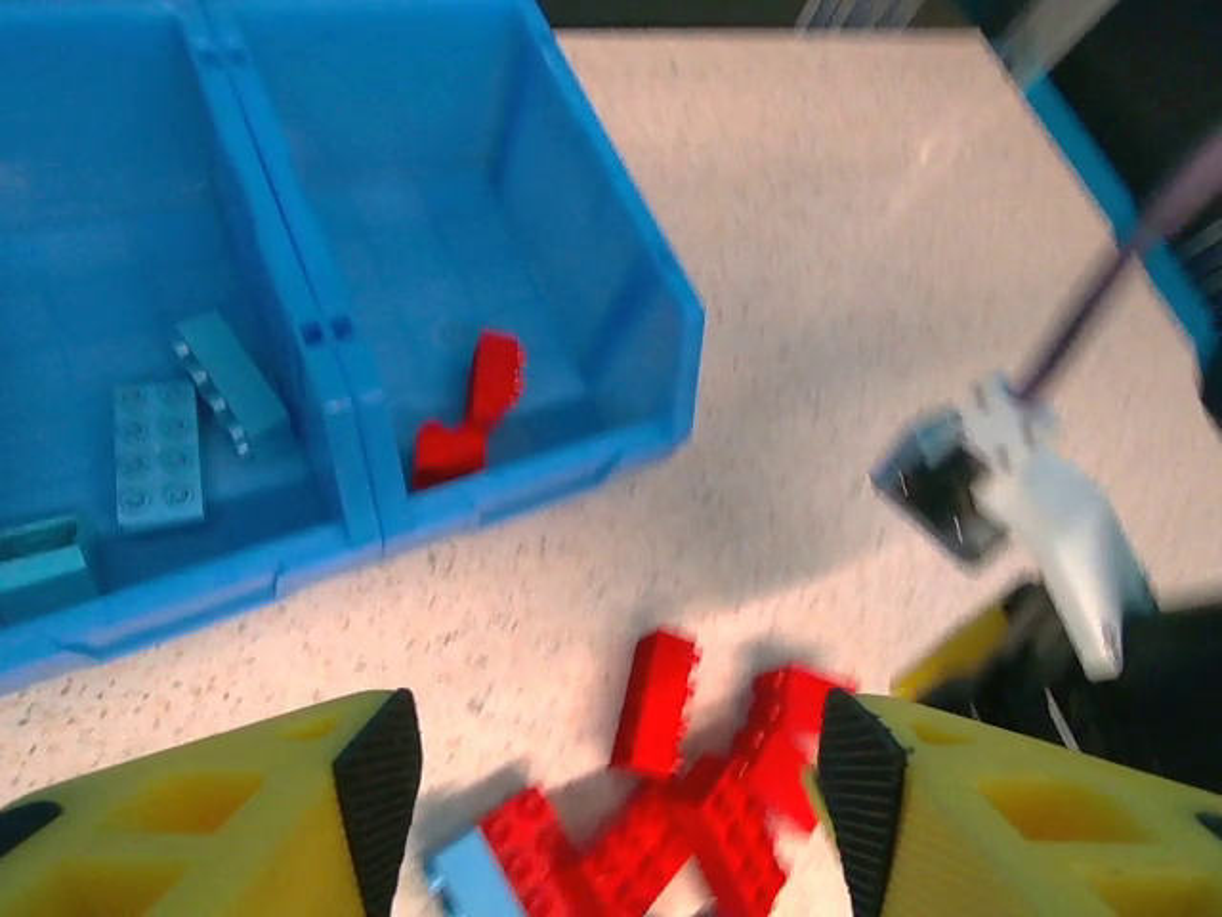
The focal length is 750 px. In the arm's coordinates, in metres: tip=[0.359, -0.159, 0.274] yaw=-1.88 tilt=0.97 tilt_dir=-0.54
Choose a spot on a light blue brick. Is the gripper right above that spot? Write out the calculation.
Light blue brick: at (226, 377)
Spot straight below the gripper: (425, 794)
Error right in the picture ≈ -0.110 m
Error up in the picture ≈ 0.164 m
Picture right, in the arm's axes = (cos(yaw), sin(yaw)) = (cos(-1.88), sin(-1.88)) = (-0.304, -0.953)
Picture up, in the arm's axes = (-sin(yaw), cos(yaw)) = (0.953, -0.304)
Move = error right × picture right + error up × picture up = -0.110 × (-0.304, -0.953) + 0.164 × (0.953, -0.304) = (0.190, 0.055) m
Goal = tip + move = (0.359, -0.159) + (0.190, 0.055) = (0.549, -0.104) m
Distance to move = √(0.190² + 0.055²) = 0.198 m
Lined up (within 0.02 m)? 0.198 ≥ 0.02, so no
